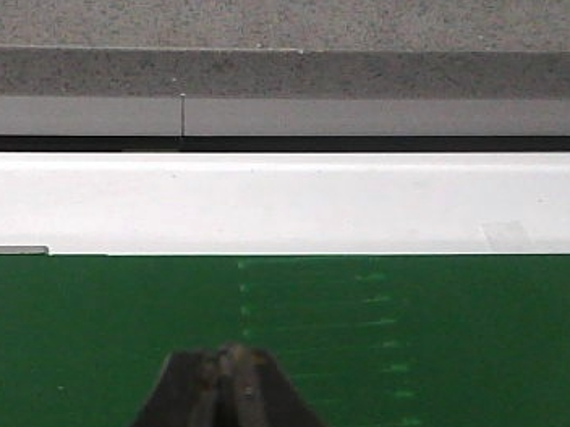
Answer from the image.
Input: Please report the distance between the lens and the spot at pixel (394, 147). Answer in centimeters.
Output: Roughly 63 cm
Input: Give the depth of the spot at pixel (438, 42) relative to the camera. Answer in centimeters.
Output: Roughly 57 cm
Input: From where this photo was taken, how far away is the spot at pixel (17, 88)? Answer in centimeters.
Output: Roughly 54 cm
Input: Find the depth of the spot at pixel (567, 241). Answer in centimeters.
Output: Roughly 58 cm
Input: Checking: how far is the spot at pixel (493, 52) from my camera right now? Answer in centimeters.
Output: Roughly 57 cm
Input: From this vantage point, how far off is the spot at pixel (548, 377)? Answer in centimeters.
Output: Roughly 41 cm
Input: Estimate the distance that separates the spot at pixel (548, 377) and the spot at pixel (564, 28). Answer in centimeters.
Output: Roughly 29 cm
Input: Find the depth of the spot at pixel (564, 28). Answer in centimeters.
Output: Roughly 59 cm
